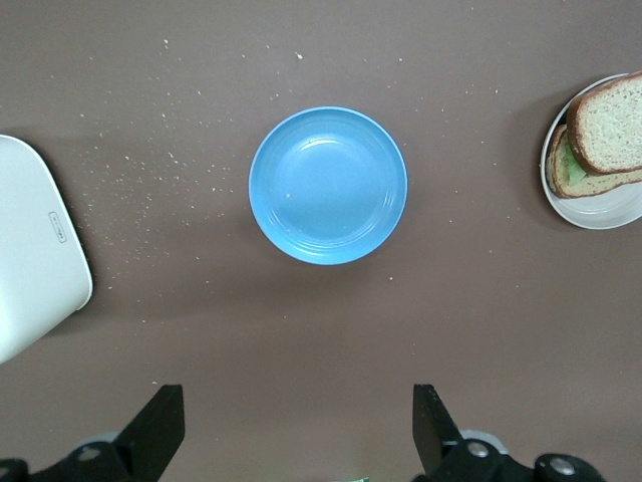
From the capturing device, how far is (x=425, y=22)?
1.521ft

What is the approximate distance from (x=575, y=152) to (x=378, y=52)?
26.6cm

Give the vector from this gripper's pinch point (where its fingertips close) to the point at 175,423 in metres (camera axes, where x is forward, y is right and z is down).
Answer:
(-0.022, -0.045, 0.003)

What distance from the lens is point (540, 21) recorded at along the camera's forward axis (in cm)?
47.3

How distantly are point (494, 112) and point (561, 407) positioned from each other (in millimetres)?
496

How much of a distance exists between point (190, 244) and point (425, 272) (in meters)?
0.330

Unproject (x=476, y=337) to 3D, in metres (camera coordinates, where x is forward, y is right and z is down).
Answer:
(0.593, 0.234, 0.142)

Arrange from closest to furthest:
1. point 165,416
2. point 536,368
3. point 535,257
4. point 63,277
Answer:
point 165,416 → point 63,277 → point 535,257 → point 536,368

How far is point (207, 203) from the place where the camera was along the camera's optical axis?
50.6 centimetres

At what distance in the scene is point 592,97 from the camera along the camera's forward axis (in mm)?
448

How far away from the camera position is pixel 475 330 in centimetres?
59.0

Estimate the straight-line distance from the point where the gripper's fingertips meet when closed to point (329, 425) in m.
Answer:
0.509

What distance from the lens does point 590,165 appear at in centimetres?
45.9

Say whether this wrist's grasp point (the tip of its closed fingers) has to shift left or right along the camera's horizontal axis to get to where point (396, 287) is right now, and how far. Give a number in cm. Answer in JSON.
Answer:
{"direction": "right", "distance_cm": 11.4}

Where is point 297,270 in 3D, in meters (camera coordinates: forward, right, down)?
(0.542, -0.038, 0.035)

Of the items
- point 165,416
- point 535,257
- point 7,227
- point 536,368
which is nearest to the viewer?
point 165,416

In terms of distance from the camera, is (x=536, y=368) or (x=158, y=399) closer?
(x=158, y=399)

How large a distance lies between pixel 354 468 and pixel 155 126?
0.607 m

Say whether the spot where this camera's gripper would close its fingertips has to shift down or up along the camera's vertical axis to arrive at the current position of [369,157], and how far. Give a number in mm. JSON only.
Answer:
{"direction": "up", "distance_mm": 174}

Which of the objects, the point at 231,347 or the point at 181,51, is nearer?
the point at 181,51

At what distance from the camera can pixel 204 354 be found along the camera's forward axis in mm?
568

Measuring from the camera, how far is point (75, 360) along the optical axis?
55.6cm

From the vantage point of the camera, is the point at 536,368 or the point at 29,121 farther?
the point at 536,368

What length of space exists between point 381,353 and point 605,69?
486 millimetres

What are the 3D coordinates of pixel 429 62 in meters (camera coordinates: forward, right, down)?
(0.477, 0.130, -0.225)

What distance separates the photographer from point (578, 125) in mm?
452

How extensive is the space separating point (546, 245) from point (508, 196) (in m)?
0.099
